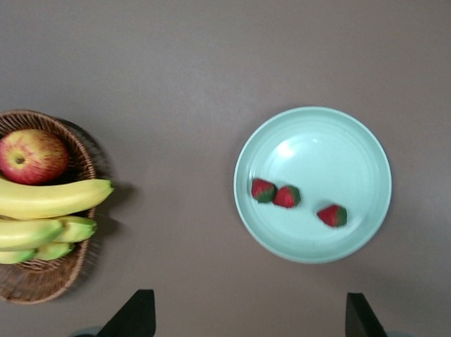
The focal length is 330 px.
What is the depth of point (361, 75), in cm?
41.4
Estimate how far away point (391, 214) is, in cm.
43.1
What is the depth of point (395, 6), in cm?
40.0
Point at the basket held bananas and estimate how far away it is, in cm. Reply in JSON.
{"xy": [51, 199], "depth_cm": 39.5}
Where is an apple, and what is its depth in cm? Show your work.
Pixel: (32, 155)
Edges: (34, 129), (34, 184)
Size in the image = 184 - 129 = 55 px
Physical size ≈ 6.9 cm
Depth = focal length × physical size / size in the image = 330 × 6.9 / 55 = 41.4 cm
